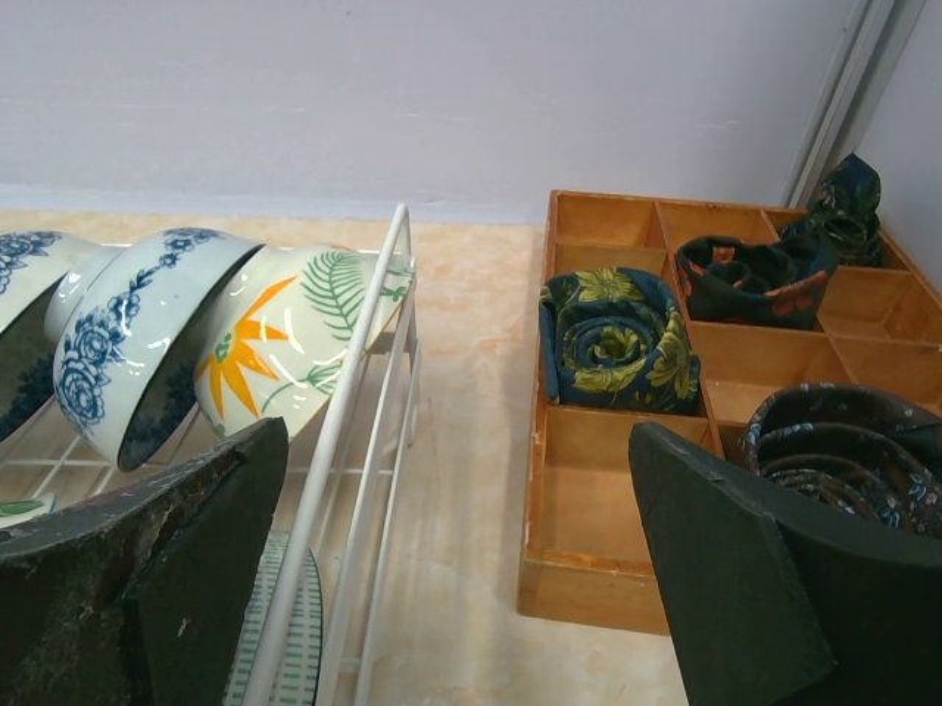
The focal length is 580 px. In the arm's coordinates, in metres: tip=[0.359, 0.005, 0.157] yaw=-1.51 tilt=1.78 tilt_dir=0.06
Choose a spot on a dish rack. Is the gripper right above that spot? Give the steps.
Dish rack: pixel (331, 455)
Spot straight below the gripper: (454, 679)
Error right in the image ≈ -0.032 m
Error up in the image ≈ -0.002 m
Image right, in the arm's axes = (cos(yaw), sin(yaw)) = (cos(-1.51), sin(-1.51)) = (0.061, -0.998)
Image up, in the arm's axes = (-sin(yaw), cos(yaw)) = (0.998, 0.061)
Move = error right * image right + error up * image up = -0.032 * (0.061, -0.998) + (-0.002) * (0.998, 0.061) = (-0.004, 0.032) m
Target = tip + move = (0.359, 0.005) + (-0.004, 0.032) = (0.355, 0.037) m
Distance to move = sqrt((-0.004)^2 + 0.032^2) = 0.032 m
Lined up (within 0.02 m)? 0.032 >= 0.02, so no
